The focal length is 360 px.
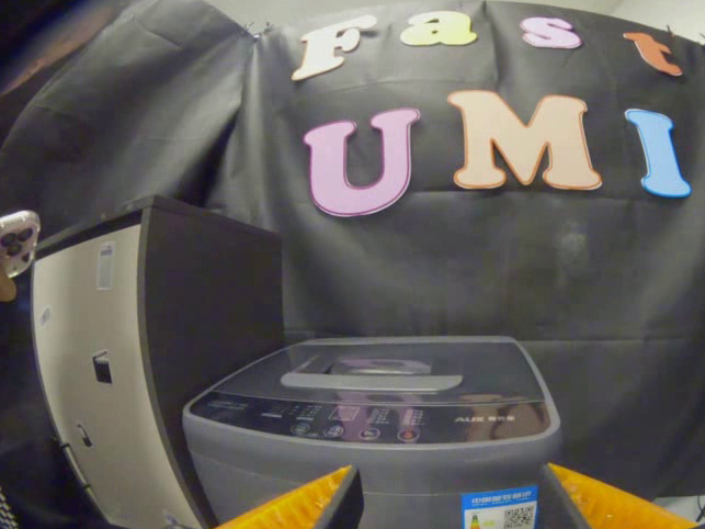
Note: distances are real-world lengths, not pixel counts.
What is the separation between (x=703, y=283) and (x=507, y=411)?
2.404ft

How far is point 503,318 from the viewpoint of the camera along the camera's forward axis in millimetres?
687

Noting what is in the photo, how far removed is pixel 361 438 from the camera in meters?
0.240

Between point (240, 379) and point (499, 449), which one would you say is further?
point (240, 379)

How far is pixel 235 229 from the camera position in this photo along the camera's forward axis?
0.473m

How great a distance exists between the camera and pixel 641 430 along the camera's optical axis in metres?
0.542

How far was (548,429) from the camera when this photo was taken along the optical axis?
0.207 m

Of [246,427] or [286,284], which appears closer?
[246,427]

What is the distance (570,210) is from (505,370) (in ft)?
1.681

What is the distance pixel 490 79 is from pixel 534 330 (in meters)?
0.725

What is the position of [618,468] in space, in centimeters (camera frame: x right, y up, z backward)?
(61.3, -55.0, -54.5)

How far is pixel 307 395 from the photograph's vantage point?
34.0cm

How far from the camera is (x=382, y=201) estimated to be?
812mm

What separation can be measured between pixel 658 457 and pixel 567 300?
553 millimetres

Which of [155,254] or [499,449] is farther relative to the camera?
[155,254]

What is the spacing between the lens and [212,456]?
0.902 feet

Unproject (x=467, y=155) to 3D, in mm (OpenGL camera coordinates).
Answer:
(236, 286, -741)
